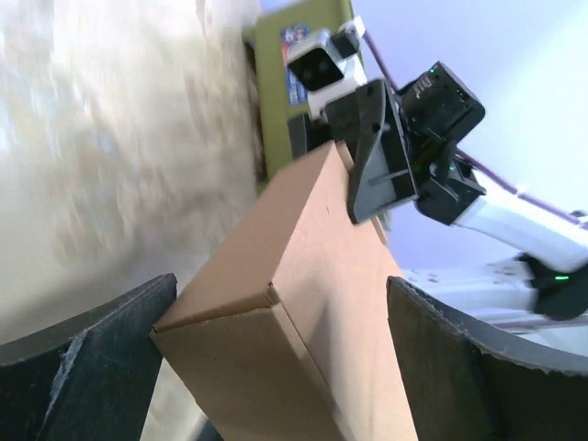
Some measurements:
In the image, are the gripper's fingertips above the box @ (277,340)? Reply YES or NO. YES
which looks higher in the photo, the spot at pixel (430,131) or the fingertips the spot at pixel (430,131)
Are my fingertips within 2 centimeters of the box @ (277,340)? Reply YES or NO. NO
